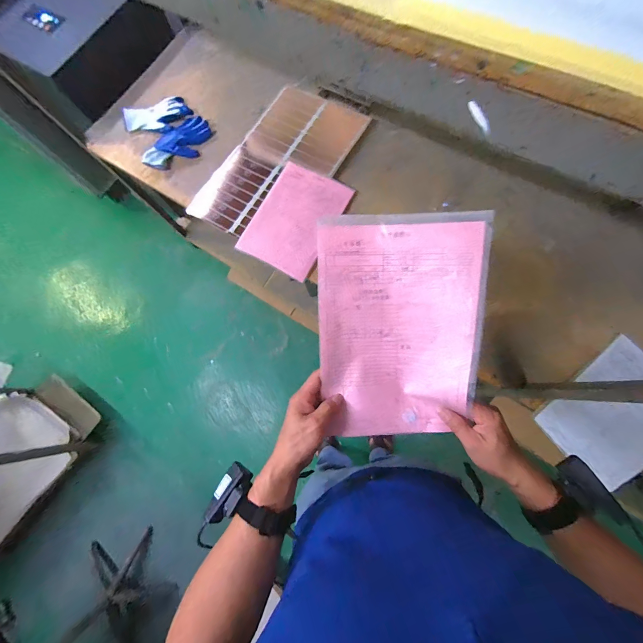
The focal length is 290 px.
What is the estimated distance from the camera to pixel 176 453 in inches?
56.87

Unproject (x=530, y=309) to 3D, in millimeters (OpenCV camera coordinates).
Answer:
(510, -30, 701)

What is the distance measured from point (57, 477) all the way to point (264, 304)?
1204 millimetres

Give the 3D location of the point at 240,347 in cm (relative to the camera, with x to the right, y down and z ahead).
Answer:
(-42.9, 13.7, 152.4)

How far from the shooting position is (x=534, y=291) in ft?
2.250

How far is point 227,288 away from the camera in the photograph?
5.261ft

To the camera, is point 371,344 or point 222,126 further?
point 222,126

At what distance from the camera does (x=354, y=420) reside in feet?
1.374

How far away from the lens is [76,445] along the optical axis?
1.329 metres

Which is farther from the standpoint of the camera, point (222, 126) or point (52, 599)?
point (52, 599)

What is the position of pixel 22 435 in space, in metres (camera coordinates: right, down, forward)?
(-1.332, 0.507, 1.284)

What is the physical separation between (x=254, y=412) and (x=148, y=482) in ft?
1.961

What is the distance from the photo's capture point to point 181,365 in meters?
1.536

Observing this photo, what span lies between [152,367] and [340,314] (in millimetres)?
1494

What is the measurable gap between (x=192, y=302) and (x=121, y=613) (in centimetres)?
140.8

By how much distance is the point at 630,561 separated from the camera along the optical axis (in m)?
0.315

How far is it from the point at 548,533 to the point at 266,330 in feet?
4.344

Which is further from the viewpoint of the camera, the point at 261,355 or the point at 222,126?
the point at 261,355

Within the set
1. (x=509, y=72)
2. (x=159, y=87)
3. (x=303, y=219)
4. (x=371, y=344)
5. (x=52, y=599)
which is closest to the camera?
(x=509, y=72)

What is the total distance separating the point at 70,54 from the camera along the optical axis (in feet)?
2.833

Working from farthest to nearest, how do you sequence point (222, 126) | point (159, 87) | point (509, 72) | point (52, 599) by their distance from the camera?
point (52, 599) → point (159, 87) → point (222, 126) → point (509, 72)

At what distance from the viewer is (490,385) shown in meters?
0.701

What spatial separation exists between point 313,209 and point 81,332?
162.7cm
